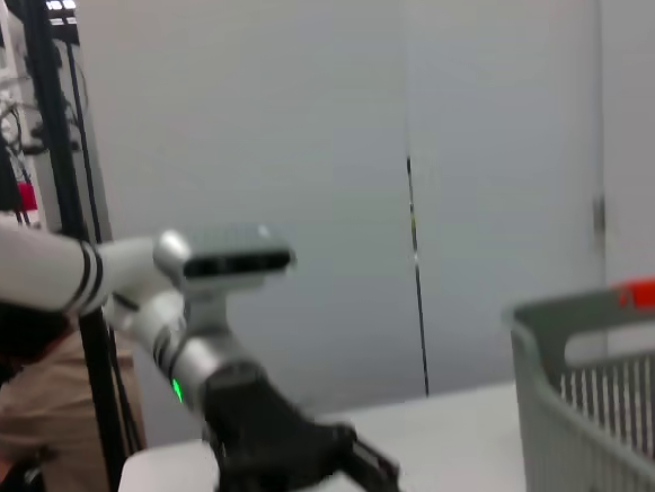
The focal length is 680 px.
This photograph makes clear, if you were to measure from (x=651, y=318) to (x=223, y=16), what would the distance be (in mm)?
589

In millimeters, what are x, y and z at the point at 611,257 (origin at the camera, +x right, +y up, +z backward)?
(373, -16, -897)

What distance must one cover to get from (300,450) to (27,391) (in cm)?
110.9

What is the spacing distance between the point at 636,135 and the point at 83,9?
26.59 inches

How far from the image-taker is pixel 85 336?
113.4 cm

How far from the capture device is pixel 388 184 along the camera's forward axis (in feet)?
2.90

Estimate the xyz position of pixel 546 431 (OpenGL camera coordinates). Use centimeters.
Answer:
(15.7, -13.3, -49.1)

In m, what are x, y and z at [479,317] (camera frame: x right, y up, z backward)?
(0.208, -0.098, -0.931)

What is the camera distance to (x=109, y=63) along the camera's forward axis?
83.9 cm

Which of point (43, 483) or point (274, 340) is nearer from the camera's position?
point (274, 340)

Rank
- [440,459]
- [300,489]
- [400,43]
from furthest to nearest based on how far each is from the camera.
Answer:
1. [400,43]
2. [440,459]
3. [300,489]

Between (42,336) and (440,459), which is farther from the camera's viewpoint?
(42,336)

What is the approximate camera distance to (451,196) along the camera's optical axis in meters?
0.89

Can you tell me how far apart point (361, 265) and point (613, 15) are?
0.44 m

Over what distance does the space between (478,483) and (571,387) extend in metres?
0.14

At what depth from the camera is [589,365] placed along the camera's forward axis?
0.57 meters

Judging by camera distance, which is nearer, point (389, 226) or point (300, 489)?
point (300, 489)

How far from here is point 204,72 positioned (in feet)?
2.79

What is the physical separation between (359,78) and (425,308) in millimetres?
317

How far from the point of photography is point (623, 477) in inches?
15.49

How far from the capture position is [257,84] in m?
0.85

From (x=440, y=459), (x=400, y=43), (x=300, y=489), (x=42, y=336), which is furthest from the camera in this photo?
(x=42, y=336)

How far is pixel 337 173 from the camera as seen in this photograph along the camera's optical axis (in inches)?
34.53
